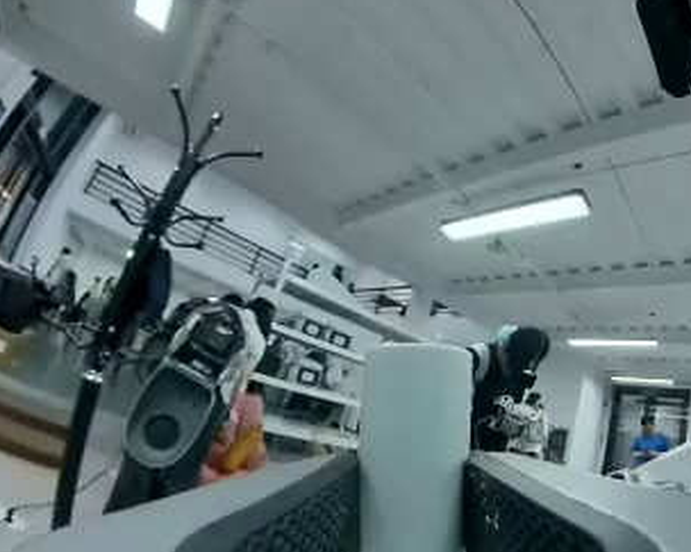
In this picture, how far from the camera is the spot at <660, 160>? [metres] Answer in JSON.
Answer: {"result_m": 1.5}
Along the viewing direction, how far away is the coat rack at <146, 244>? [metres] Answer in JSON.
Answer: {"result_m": 0.8}
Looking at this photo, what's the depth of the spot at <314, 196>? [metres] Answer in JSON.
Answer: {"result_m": 3.7}
